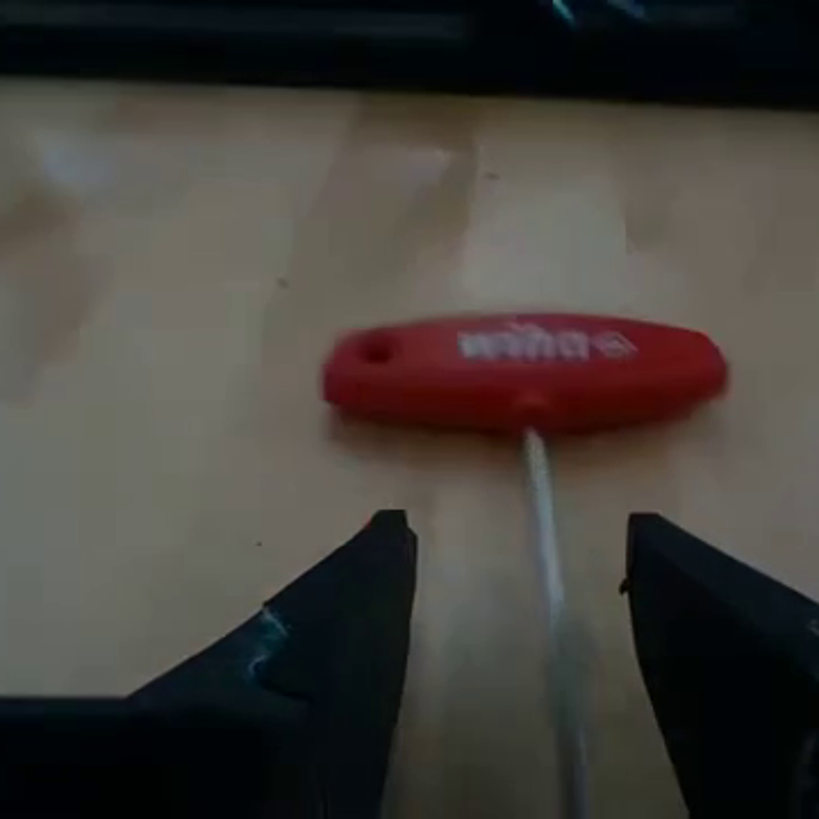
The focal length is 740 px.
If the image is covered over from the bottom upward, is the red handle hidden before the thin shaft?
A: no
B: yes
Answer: A
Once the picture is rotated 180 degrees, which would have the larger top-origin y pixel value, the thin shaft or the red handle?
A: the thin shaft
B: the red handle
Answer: B
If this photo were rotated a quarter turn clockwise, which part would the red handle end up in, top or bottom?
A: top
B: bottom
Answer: B
